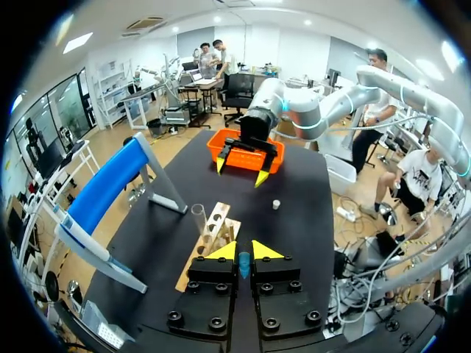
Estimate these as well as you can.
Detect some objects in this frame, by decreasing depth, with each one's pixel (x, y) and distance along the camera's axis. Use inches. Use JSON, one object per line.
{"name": "black monitor", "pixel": [333, 74], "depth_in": 128.3}
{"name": "black office chair", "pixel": [239, 94], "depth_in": 98.0}
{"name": "black trash can", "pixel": [155, 126], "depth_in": 86.3}
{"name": "white plastic bin", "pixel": [342, 175], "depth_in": 62.9}
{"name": "black office chair", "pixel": [136, 191], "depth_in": 55.6}
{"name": "white power strip", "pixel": [350, 216], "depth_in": 52.1}
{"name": "orange plastic basket", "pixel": [238, 157], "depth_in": 23.0}
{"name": "clear glass test tube", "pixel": [198, 211], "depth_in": 10.0}

